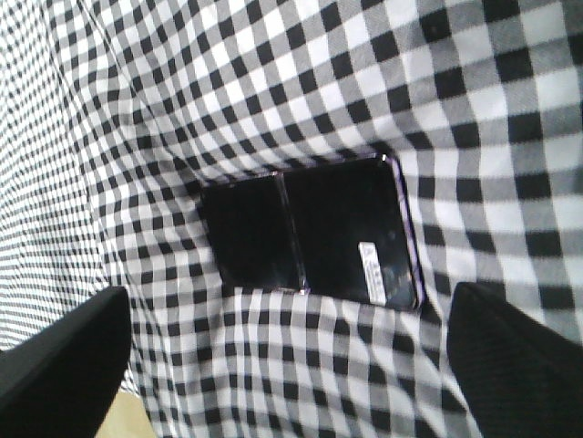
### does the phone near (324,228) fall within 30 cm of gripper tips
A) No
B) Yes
B

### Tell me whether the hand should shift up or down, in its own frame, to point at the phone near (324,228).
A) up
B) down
B

